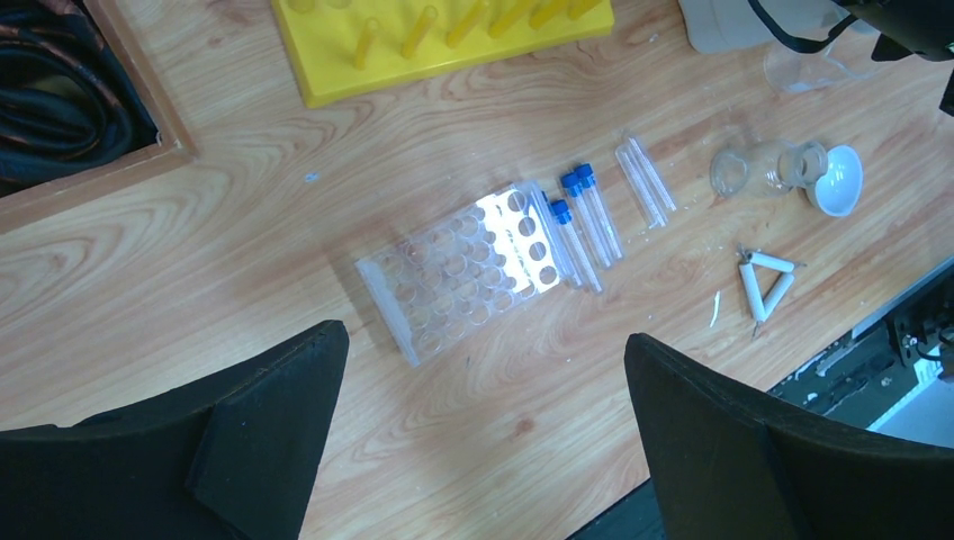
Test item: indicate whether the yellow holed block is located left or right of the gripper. Left
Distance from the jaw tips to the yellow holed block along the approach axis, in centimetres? Around 22.1 cm
